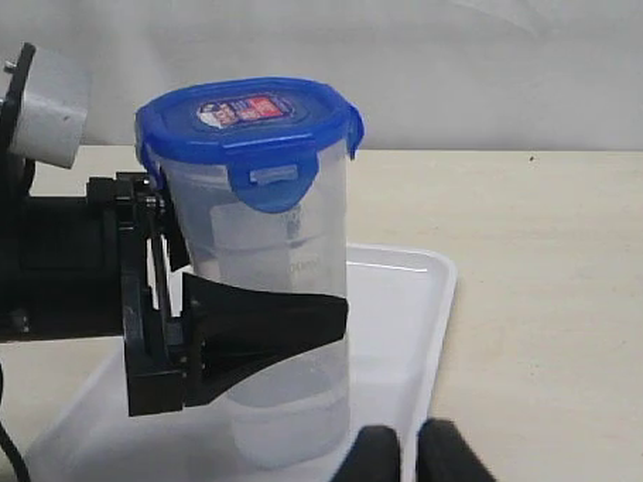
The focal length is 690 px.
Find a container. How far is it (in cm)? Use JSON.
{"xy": [250, 154], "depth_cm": 24.5}
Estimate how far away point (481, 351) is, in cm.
44.0
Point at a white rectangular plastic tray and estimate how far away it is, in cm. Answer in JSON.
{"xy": [163, 467], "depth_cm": 36.2}
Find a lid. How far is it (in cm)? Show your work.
Position in the image: (263, 127)
Edge pixels: (137, 144), (358, 144)
Size in the image = 358 - 137 = 221 px
True size ≈ 8.3 cm
Distance = focal length · true size / size in the image = 690 · 8.3 / 221 = 25.9 cm
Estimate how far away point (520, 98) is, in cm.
67.8
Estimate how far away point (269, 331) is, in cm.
28.1
